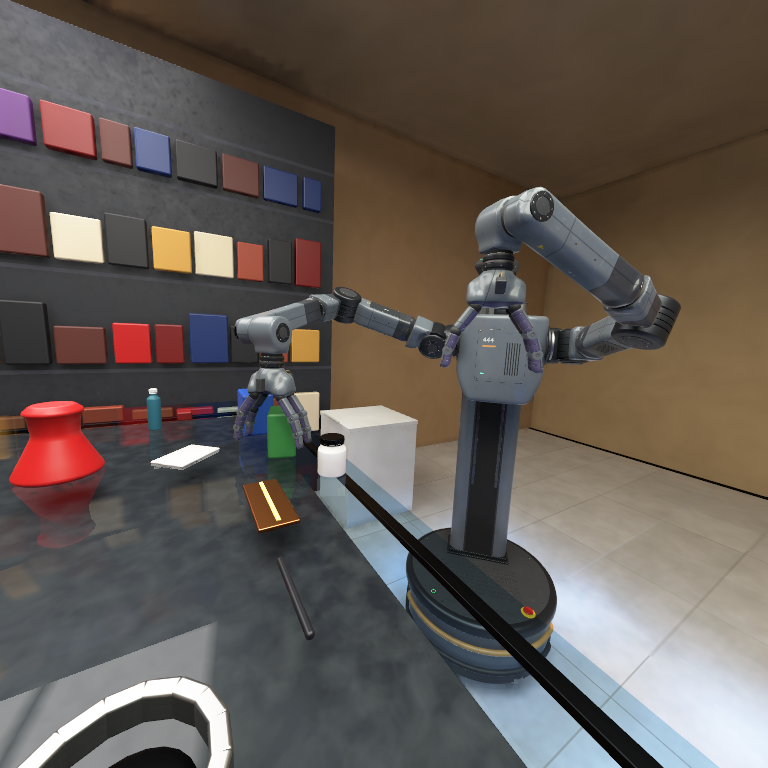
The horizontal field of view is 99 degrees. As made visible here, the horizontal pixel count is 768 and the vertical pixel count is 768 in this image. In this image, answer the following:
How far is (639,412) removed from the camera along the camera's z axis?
3.45m

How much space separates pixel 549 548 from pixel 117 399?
2595mm

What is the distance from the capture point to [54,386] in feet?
5.40

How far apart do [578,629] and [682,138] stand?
3.86 meters

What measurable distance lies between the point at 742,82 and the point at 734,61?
0.892 ft

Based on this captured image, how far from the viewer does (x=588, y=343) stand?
0.92 m

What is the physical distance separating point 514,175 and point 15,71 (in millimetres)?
3804

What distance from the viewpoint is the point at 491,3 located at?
1.73 metres

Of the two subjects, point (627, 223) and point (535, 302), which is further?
point (535, 302)

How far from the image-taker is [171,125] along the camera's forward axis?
5.665 feet

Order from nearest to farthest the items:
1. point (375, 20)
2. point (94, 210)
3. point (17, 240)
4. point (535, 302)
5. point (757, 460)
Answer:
1. point (17, 240)
2. point (94, 210)
3. point (375, 20)
4. point (757, 460)
5. point (535, 302)

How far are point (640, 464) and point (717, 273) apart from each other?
189.1 centimetres

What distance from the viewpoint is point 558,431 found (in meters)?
4.22

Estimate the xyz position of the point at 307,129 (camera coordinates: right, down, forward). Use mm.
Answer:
(-487, -1620, 2071)

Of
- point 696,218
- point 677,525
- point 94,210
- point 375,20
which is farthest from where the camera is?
point 696,218

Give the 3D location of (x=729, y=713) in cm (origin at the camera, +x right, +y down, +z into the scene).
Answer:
(115.6, 110.2, 108.9)

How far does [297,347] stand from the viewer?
2.22 metres

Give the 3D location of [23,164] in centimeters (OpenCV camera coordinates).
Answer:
(-164.2, -99.9, 148.2)

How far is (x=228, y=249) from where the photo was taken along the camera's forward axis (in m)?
1.92

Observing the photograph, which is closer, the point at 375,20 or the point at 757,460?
the point at 375,20

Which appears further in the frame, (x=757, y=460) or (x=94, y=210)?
(x=757, y=460)

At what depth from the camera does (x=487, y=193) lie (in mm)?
3524

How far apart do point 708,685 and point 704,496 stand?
2094mm
